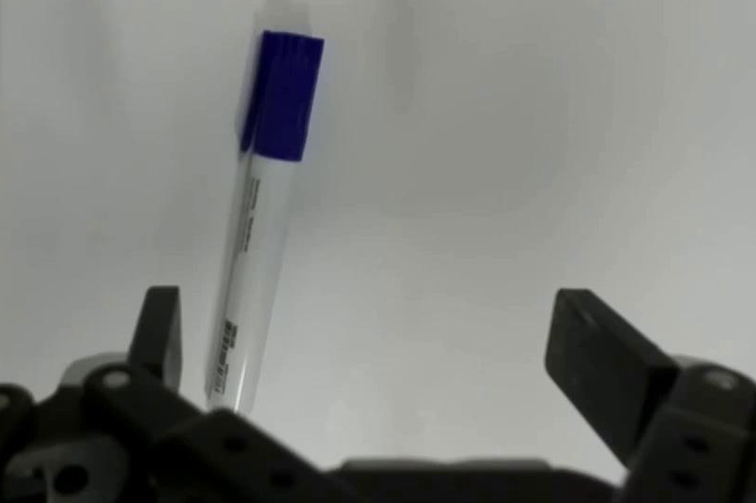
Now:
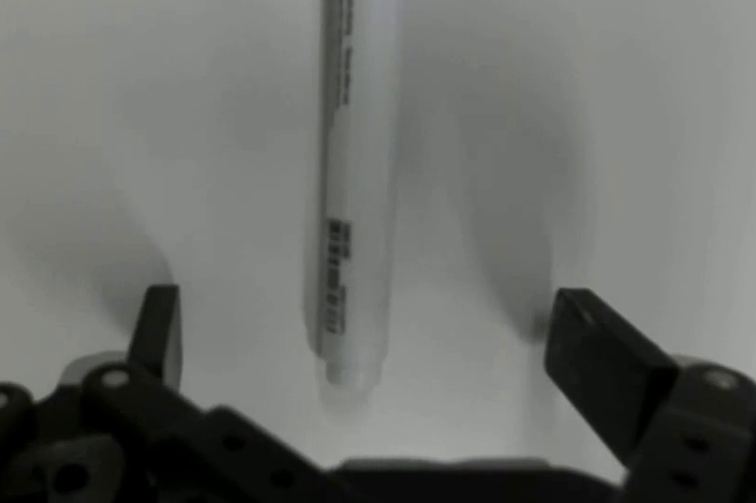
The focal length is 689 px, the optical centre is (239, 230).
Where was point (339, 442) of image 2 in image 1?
hidden
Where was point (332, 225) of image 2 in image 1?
[227, 325]
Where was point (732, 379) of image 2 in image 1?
on the gripper
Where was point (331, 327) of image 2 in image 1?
[217, 388]
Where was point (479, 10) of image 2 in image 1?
[347, 198]
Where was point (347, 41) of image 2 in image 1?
[251, 213]
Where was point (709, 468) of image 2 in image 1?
on the gripper
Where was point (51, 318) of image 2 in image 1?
[31, 352]
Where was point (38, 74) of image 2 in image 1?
[46, 195]
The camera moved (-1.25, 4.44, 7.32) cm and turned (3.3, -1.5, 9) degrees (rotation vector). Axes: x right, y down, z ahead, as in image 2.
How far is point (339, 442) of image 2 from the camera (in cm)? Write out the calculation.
In image 1: hidden, so can't triangulate
Depth by eye ≈ 16.8 cm
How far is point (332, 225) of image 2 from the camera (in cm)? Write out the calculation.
In image 1: (227, 325)
Lens distortion: small
With the camera's turn undone = (227, 325) rotated by (-3.3, 1.5, -9) degrees = (263, 365)
Parallax in y = 365 − 225 = 140 px
Pixels from centre = 365 − 230 = 135 px
Depth = (focal length × move down − pixels from centre × move ahead) ÷ parallax = (689 × 4.44 − 135 × 7.32) ÷ 140 = (3059.16 − 988.2) ÷ 140 = 2070.96 ÷ 140 = 14.8 cm
